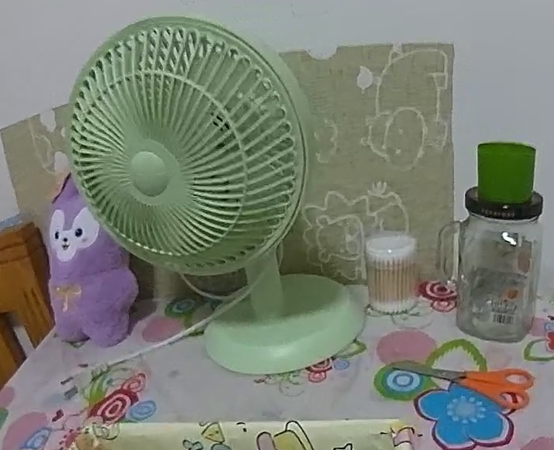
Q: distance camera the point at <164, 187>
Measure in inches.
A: Depth: 13.5 in.
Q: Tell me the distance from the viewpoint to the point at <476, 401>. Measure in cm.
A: 34.0 cm from the camera.
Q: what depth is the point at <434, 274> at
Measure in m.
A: About 0.558 m.
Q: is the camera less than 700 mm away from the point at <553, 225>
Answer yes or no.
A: yes
